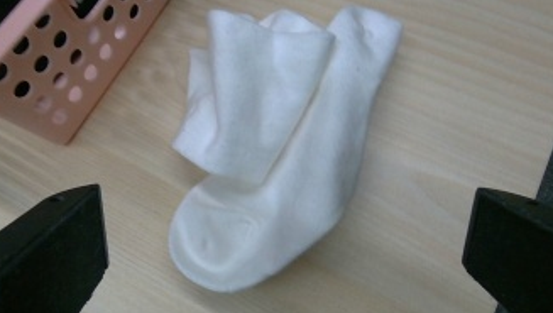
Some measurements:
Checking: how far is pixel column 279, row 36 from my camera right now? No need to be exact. It's roughly 0.19 meters from the lens.
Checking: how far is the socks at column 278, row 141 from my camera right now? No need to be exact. It's roughly 0.18 meters from the lens.
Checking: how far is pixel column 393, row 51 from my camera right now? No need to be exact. It's roughly 0.20 meters from the lens.
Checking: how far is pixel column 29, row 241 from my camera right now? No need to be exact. It's roughly 0.06 meters from the lens.
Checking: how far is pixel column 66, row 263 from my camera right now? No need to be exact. It's roughly 0.07 meters from the lens.
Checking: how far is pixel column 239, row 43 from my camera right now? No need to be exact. It's roughly 0.18 meters from the lens.
